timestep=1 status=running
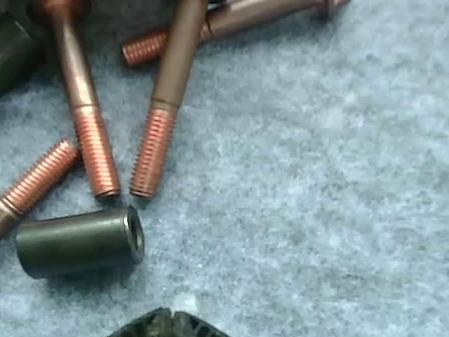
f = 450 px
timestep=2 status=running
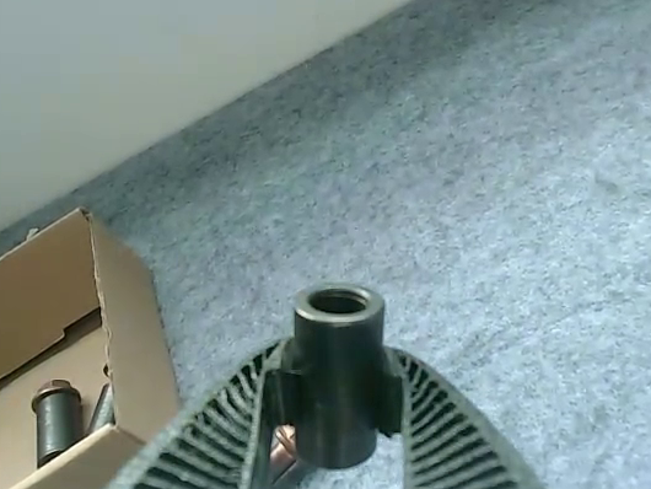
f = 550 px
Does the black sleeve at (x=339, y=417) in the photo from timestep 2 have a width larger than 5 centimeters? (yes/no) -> No.
